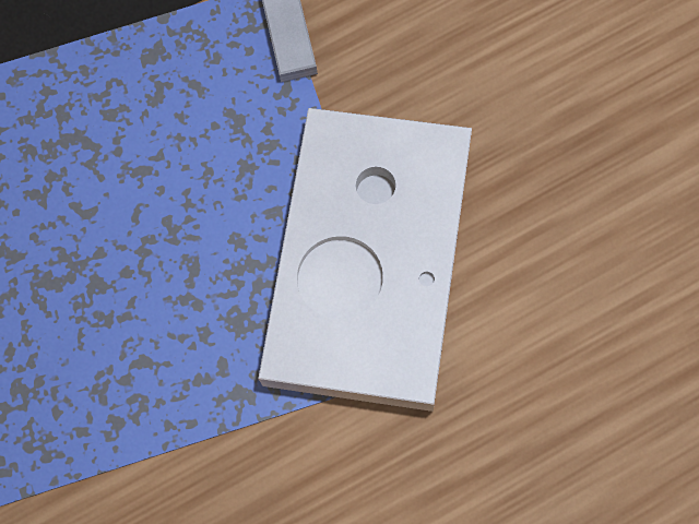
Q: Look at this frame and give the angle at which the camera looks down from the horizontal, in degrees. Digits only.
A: 72
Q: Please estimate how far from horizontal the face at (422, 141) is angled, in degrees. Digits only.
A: 0
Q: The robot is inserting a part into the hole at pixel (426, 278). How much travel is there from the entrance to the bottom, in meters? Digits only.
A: 0.003
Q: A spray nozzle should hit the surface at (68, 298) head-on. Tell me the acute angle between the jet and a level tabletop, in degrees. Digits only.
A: 90
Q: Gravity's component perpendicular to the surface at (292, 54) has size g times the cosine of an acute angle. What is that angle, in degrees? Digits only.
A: 0
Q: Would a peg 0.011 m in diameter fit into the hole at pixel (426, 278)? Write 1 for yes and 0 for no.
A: 0
